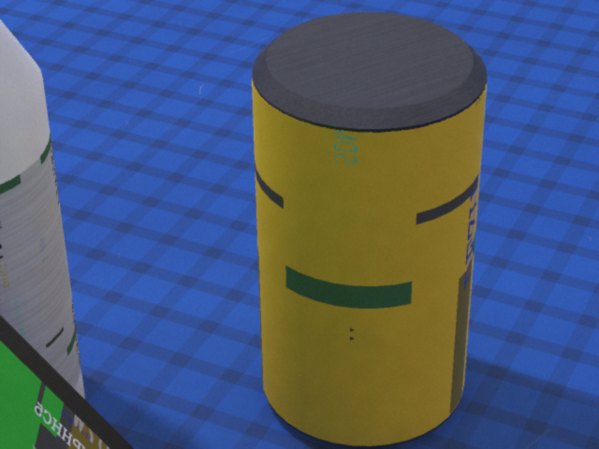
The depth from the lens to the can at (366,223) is 37.3 cm.
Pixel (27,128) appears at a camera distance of 36.9 cm.
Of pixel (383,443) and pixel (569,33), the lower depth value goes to pixel (383,443).
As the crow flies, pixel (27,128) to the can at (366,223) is 9.5 cm.
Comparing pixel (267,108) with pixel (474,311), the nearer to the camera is pixel (267,108).
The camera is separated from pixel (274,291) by 40.5 cm.
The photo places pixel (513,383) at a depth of 45.1 cm.
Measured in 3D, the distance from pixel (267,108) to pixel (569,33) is 32.8 cm.
